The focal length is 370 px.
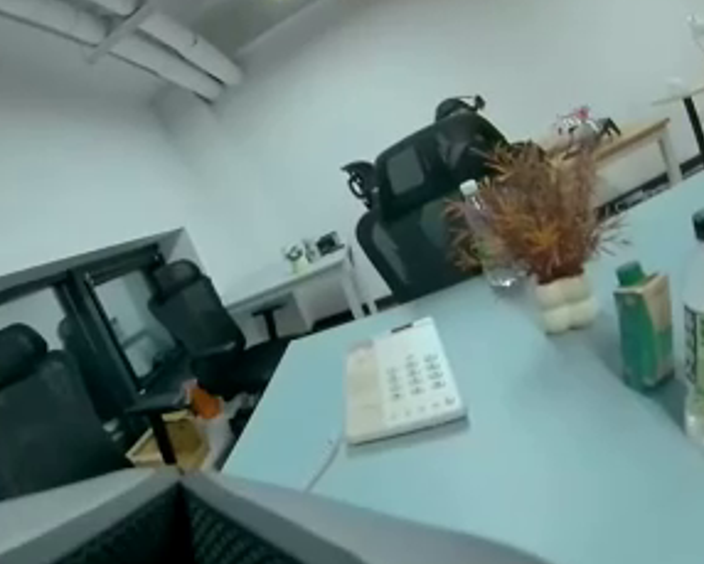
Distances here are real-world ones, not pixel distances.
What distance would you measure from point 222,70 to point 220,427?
2674 mm

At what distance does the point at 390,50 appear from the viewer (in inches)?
112.11

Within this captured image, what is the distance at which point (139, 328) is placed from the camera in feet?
7.05

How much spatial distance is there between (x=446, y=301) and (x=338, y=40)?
279.0 centimetres

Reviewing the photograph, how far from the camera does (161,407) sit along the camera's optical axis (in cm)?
97.3

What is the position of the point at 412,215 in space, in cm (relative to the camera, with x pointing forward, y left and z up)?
(100.1, -15.6, 16.6)

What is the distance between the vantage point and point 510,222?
523 mm

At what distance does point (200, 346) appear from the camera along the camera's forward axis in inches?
71.91

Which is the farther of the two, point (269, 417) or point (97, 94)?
point (97, 94)

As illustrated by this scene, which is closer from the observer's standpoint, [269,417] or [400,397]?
[400,397]

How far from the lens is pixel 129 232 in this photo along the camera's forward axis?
1.88 m

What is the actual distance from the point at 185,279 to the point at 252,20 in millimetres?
2374

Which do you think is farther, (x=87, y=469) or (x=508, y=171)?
(x=87, y=469)

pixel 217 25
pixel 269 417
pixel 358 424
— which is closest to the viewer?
pixel 358 424

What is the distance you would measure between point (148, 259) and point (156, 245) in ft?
0.53

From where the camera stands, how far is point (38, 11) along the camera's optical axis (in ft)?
3.28

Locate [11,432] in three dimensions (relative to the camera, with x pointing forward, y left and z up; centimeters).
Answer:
(72.8, 94.4, -47.2)

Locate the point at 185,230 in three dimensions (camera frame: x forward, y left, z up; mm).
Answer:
(2525, 1182, 390)

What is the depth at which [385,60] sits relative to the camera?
2865mm

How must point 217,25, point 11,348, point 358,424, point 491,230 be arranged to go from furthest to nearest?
point 217,25 → point 11,348 → point 491,230 → point 358,424

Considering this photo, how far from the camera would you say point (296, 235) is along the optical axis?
10.304 ft

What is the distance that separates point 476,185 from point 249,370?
1394 mm

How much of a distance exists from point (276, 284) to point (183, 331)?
61.8 centimetres
